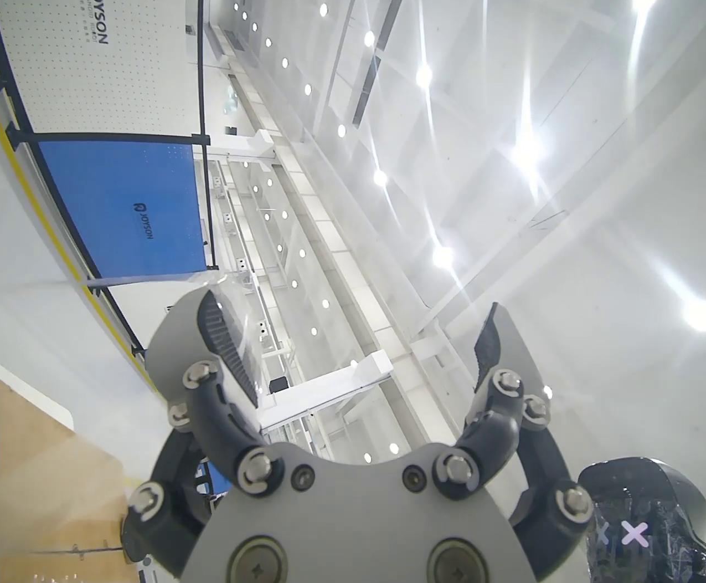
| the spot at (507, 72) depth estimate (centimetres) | 307.5 |
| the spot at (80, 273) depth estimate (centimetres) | 229.6 |
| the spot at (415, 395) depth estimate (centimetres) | 516.4 |
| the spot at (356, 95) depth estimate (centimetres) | 481.0 |
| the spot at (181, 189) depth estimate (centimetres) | 218.1 |
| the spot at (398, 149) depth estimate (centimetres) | 462.4 |
